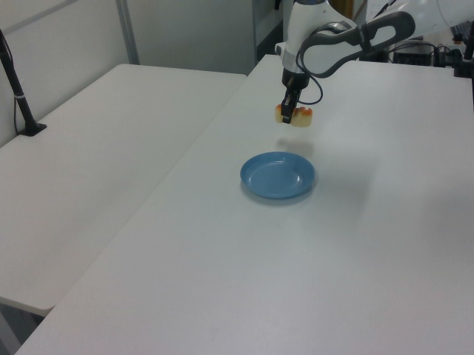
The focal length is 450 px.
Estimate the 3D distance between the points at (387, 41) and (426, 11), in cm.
8.9
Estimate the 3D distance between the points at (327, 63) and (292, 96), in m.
0.223
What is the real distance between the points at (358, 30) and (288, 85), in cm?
29.1
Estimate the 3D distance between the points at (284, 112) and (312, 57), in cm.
26.7
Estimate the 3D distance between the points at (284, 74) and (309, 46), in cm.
19.7
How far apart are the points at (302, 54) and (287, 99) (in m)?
0.193
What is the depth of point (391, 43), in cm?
94.2
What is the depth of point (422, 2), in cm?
89.8
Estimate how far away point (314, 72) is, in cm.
104.4
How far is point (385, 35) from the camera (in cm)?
93.5
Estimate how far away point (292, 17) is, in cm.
109.2
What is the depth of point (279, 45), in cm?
120.8
